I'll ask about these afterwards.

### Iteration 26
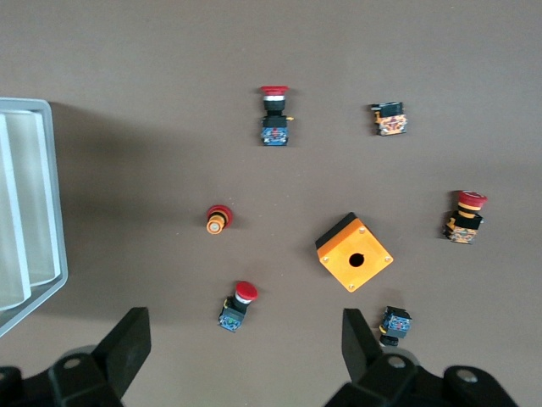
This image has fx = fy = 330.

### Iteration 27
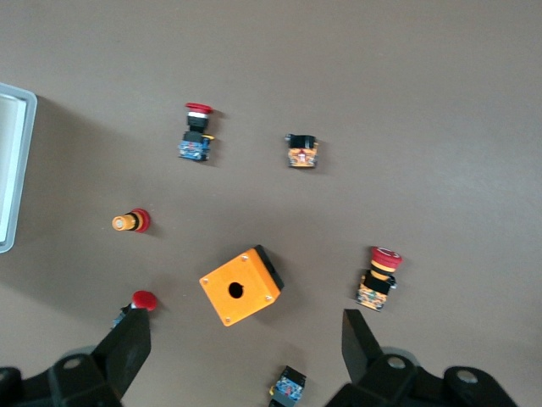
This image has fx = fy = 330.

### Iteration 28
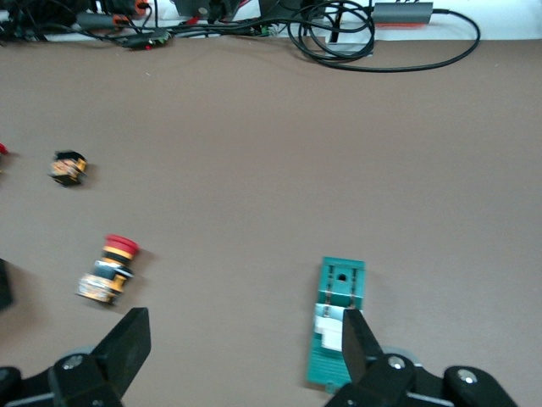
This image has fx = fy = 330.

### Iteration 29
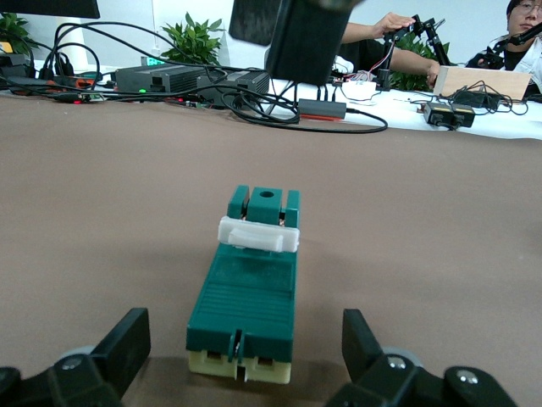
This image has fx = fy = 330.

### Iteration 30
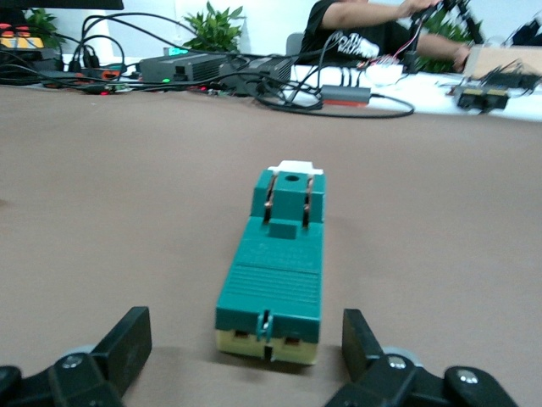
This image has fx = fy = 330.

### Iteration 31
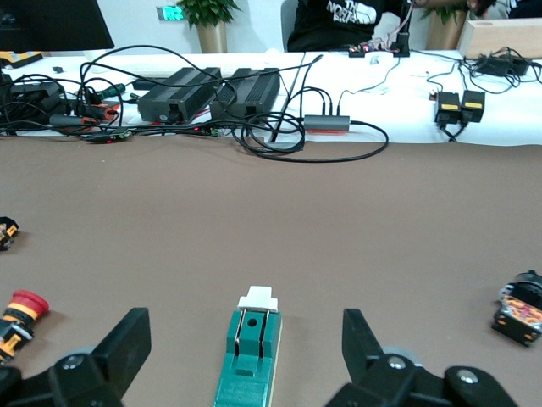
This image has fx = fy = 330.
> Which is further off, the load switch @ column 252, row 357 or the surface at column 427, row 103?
surface at column 427, row 103
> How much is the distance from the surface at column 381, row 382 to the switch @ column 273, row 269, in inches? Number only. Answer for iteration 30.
2.7
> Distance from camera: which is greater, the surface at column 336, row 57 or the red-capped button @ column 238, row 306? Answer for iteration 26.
red-capped button @ column 238, row 306
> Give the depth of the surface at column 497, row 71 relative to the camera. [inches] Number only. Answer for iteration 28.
18.6
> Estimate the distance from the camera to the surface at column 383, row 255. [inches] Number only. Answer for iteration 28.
14.1
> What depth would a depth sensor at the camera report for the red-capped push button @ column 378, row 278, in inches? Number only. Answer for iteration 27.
16.1
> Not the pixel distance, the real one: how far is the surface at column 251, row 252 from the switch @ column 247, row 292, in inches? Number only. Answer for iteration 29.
1.2
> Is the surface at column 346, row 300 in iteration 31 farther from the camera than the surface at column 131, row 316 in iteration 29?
Yep
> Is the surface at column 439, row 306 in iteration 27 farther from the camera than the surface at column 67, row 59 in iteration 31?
Nope
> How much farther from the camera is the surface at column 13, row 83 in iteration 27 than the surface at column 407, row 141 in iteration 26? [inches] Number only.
3.9
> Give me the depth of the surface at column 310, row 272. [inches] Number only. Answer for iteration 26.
21.0
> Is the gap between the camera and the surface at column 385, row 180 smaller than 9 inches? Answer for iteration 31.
Nope
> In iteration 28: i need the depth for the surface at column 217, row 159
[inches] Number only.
18.1
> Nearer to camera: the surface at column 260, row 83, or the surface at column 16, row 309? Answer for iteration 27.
surface at column 260, row 83
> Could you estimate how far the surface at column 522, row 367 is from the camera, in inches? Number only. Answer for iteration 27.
15.7
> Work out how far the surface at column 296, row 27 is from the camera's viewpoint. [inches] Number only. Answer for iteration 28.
22.9
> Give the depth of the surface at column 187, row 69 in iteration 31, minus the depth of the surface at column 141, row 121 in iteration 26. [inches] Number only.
17.0
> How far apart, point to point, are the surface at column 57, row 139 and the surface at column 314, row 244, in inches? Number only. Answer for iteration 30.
14.5
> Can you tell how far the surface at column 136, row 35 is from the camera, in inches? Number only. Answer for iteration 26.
17.0
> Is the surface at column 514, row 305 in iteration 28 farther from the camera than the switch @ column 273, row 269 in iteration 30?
Yep
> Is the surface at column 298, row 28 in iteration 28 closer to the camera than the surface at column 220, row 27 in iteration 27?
Nope
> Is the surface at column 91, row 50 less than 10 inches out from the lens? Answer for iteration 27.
Nope
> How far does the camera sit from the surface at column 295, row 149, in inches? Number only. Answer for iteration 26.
18.7
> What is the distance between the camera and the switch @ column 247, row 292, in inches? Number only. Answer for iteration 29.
5.9
